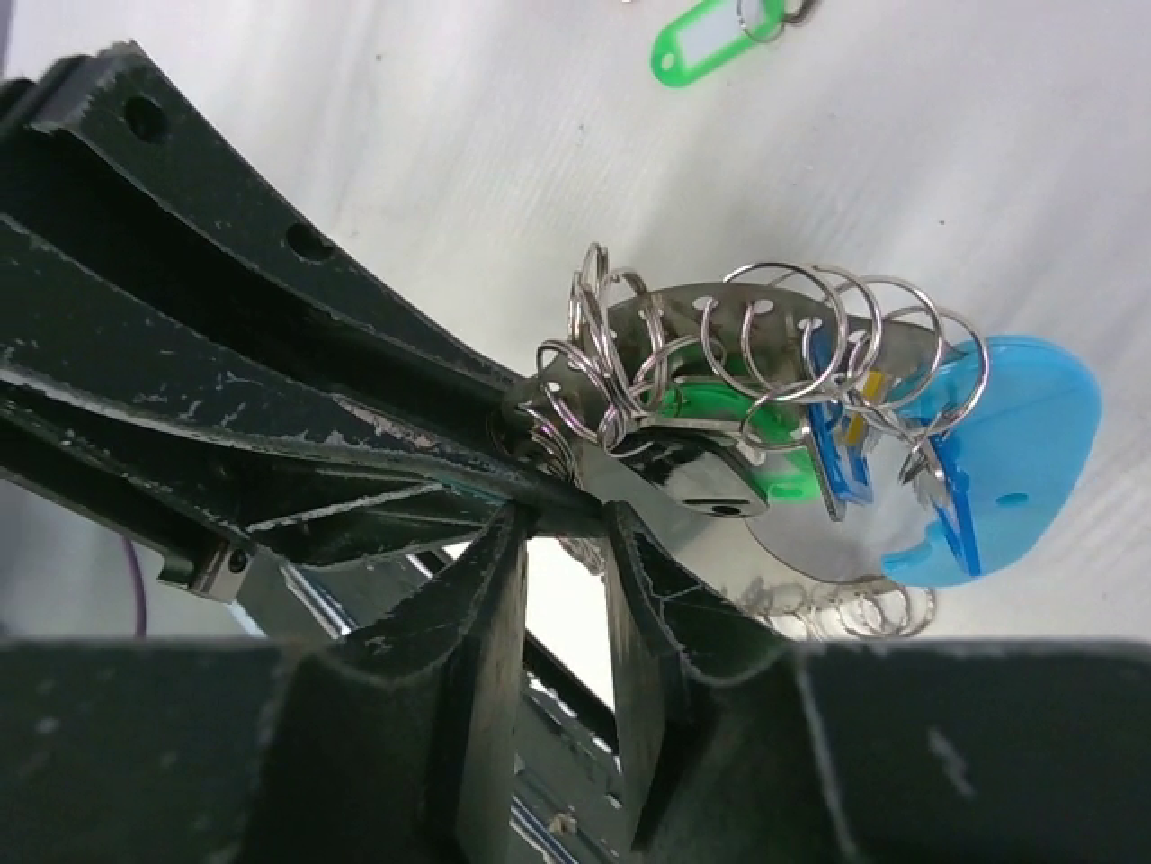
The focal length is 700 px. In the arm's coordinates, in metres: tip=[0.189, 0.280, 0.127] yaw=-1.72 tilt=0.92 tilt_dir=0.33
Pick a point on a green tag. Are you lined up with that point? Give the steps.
Green tag: at (705, 36)
Spot straight below the gripper: (739, 452)
Gap right in the picture ≈ -0.013 m
Gap up in the picture ≈ 0.143 m
Picture right, in the arm's axes = (cos(yaw), sin(yaw)) = (cos(-1.72), sin(-1.72)) = (-0.149, -0.989)
Picture up, in the arm's axes = (-sin(yaw), cos(yaw)) = (0.989, -0.149)
Move = gap right × picture right + gap up × picture up = -0.013 × (-0.149, -0.989) + 0.143 × (0.989, -0.149) = (0.143, -0.008) m
Goal = tip + move = (0.189, 0.280) + (0.143, -0.008) = (0.332, 0.272) m
Length of the move = √(0.143² + (-0.008)²) = 0.143 m
Lined up (within 0.02 m)? 0.143 ≥ 0.02, so no
